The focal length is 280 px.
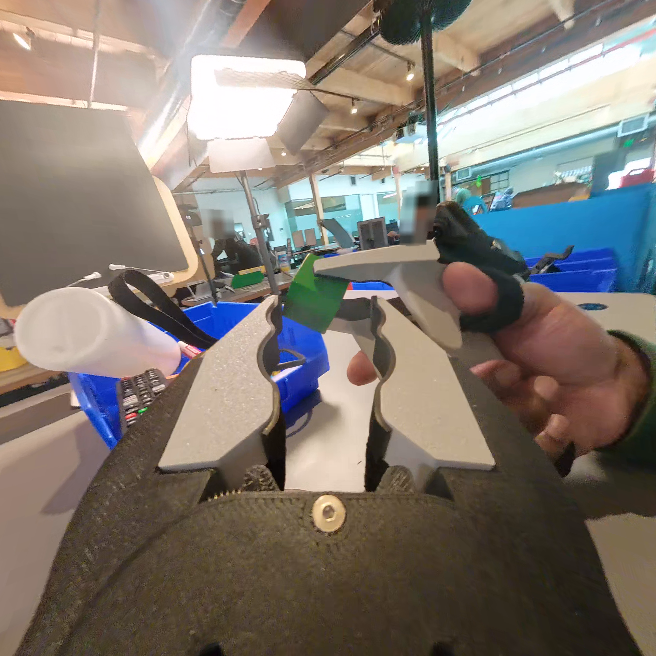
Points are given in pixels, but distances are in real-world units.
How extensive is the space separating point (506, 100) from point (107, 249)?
6735mm

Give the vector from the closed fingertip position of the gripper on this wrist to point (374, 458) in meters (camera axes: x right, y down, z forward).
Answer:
(0.037, 0.120, 0.067)

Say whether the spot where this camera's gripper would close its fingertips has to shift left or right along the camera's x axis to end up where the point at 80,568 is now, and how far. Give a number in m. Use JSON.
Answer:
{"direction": "left", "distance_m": 0.042}

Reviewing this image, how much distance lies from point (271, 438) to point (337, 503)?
26 mm

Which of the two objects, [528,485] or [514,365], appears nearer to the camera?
[528,485]

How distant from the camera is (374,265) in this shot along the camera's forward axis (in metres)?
0.13

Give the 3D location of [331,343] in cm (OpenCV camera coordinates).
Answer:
(0.6, 2.7, 47.6)

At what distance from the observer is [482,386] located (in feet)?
0.27

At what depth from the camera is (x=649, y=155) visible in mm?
4026

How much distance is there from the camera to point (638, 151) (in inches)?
162.48

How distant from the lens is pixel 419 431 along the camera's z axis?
0.226 ft

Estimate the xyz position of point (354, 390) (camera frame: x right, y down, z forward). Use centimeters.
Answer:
(3.2, 7.4, 32.5)

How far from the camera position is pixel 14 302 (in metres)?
0.45

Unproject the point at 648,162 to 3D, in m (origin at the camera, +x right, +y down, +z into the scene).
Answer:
(4.656, -2.396, 3.993)

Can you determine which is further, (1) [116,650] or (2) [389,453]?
(2) [389,453]

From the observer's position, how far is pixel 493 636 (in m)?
0.04

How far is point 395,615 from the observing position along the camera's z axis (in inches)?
1.55

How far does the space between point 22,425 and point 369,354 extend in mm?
545

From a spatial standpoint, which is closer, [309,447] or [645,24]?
[309,447]

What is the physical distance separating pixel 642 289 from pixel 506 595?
3.128 ft

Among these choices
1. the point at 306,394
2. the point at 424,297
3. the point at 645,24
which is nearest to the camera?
the point at 424,297

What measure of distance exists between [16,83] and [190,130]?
4240mm

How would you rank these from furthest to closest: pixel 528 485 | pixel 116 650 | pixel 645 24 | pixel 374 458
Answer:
1. pixel 645 24
2. pixel 374 458
3. pixel 528 485
4. pixel 116 650

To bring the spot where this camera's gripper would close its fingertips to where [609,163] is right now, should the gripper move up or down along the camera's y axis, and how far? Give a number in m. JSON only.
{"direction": "up", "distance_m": 2.539}

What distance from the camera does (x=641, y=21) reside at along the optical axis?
3.42 meters

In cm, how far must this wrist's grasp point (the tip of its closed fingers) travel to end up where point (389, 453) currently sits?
9.5

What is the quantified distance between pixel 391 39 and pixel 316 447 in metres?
1.89
